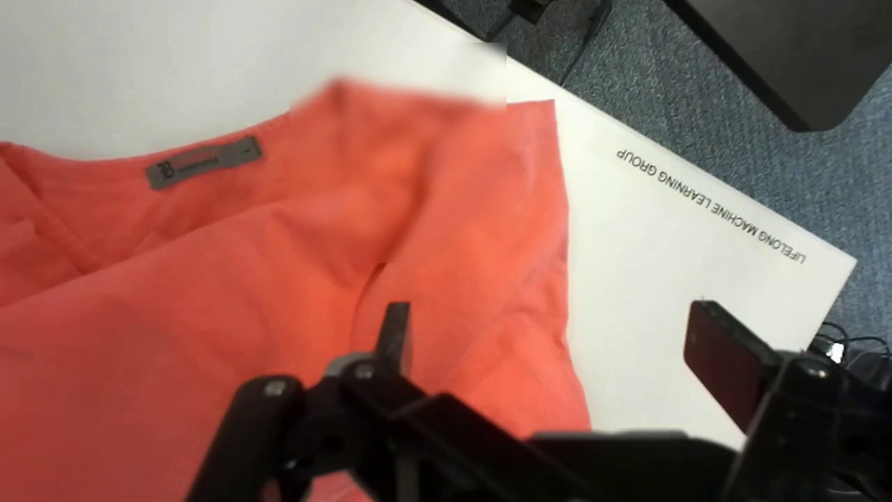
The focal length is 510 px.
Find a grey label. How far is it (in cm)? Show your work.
Pixel: (204, 163)
Endpoints: (147, 179), (259, 144)
Apparent size = √((259 − 147)² + (179 − 144)²) = 117 px
True size ≈ 6.5 cm
Distance = focal length × true size ÷ apparent size = 510 × 6.5 ÷ 117 = 28.3 cm
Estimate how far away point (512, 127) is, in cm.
30.2
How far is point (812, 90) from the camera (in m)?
0.287
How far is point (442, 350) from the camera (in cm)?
29.6
